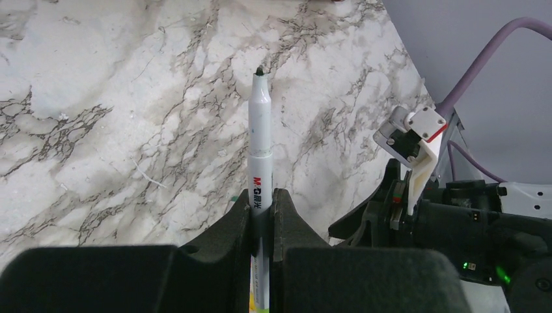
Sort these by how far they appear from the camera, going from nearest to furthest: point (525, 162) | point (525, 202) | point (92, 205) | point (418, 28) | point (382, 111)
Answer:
point (92, 205)
point (525, 202)
point (382, 111)
point (418, 28)
point (525, 162)

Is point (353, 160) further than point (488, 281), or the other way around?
point (353, 160)

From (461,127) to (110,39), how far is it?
75.9 centimetres

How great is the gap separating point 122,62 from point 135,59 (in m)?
0.013

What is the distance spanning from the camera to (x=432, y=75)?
0.657m

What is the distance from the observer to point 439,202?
469 mm

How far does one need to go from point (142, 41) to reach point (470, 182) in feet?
1.568

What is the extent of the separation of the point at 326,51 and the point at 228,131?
22.9cm

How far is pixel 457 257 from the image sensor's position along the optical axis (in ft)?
0.699

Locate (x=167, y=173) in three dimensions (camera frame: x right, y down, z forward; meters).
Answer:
(-0.111, 0.014, 0.281)

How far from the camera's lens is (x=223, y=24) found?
34.3 centimetres

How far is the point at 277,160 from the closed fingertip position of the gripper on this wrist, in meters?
0.215

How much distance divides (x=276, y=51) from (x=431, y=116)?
246mm

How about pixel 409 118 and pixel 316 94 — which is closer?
pixel 409 118

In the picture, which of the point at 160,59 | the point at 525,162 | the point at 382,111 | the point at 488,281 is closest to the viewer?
the point at 488,281

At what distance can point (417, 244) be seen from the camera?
22.7cm

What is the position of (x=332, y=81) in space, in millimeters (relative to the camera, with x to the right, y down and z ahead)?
(85, -124, 448)

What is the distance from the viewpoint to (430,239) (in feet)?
0.730

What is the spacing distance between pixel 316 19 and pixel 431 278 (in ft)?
1.571

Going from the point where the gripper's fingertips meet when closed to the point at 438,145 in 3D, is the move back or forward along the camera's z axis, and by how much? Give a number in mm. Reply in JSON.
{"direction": "forward", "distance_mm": 56}

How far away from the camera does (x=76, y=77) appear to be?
246 mm

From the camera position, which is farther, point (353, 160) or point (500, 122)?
point (500, 122)

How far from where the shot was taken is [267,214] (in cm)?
11.1

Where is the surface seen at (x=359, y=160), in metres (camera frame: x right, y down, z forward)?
(0.132, 0.001, 0.461)

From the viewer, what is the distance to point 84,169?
240 mm

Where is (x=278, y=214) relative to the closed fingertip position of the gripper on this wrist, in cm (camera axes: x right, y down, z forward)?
(0.7, 0.1, -4.5)

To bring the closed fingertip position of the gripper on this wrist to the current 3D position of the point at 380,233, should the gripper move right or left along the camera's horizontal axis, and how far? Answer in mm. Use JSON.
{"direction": "right", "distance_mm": 84}
